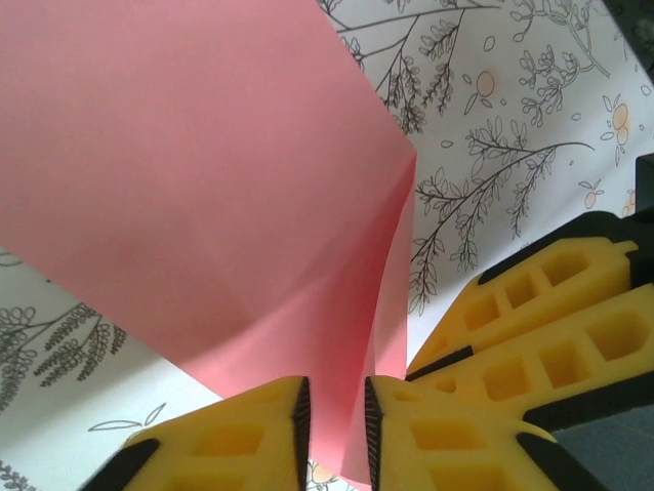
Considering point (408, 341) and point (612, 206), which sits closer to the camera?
point (408, 341)

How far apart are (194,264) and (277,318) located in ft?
0.098

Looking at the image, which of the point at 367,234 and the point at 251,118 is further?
the point at 367,234

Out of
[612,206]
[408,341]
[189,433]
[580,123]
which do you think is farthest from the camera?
[612,206]

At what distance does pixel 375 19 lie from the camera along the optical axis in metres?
0.119

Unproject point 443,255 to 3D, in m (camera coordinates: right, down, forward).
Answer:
(0.044, 0.004, 0.149)

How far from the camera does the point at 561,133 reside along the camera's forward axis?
0.557ft

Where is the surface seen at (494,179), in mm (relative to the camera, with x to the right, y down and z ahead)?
(66, -26, 155)

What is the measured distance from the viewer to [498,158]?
0.506 ft

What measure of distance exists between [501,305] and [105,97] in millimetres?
109

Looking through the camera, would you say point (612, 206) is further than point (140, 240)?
Yes

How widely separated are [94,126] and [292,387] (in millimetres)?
73

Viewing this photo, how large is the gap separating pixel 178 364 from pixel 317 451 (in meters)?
0.060

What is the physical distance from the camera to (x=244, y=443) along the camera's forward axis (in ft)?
0.233

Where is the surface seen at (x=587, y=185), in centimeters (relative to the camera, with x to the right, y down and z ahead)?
(12.3, -2.9, 18.6)

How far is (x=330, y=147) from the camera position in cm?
11.9

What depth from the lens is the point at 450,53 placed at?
135 mm

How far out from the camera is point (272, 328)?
12.0 centimetres

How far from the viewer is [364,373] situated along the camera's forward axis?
5.51 inches

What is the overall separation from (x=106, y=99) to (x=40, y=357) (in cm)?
6.2

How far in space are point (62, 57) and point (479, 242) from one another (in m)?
0.143

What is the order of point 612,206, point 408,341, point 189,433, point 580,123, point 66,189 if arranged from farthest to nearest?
point 612,206 > point 580,123 > point 408,341 > point 66,189 > point 189,433

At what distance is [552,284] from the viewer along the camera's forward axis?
0.104 metres
